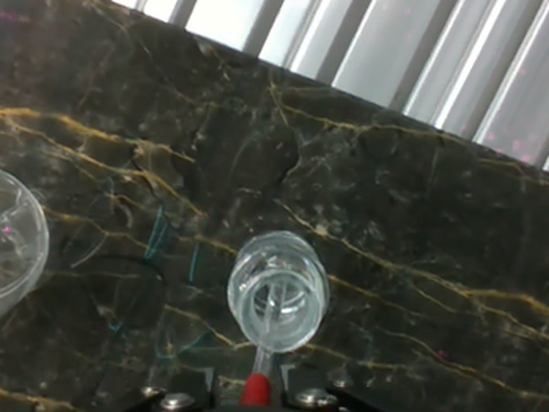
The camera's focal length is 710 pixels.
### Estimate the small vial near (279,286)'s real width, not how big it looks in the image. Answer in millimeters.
52 millimeters.

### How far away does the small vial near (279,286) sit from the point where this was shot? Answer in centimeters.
36.4 centimeters.

